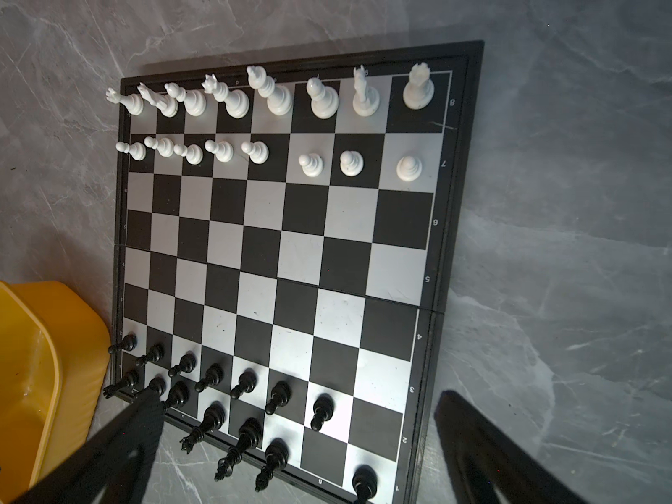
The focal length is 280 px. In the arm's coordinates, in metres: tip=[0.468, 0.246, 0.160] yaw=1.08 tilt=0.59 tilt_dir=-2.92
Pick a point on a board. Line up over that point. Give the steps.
Board: pixel (297, 244)
Going straight down, the gripper lands at: (361, 312)
Gap right in the picture: about -0.050 m
Gap up in the picture: about 0.046 m
Picture right, in the arm's axes = (cos(yaw), sin(yaw)) = (cos(1.08), sin(1.08)) = (0.471, 0.882)
Picture up, in the arm's axes = (-sin(yaw), cos(yaw)) = (-0.882, 0.471)
Move = gap right * picture right + gap up * picture up = -0.050 * (0.471, 0.882) + 0.046 * (-0.882, 0.471) = (-0.064, -0.022) m
Goal = tip + move = (0.468, 0.246) + (-0.064, -0.022) = (0.404, 0.224) m
Distance to move = sqrt((-0.064)^2 + (-0.022)^2) = 0.068 m
Lined up to begin with (within 0.02 m)? 0.068 >= 0.02, so no
